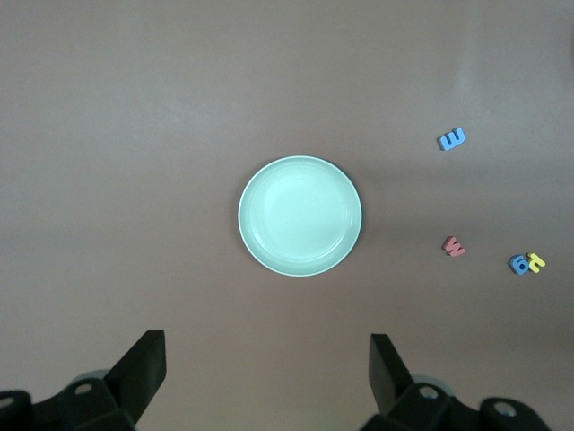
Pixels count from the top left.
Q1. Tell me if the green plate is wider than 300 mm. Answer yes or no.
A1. no

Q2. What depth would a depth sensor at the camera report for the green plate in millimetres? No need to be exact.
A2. 579 mm

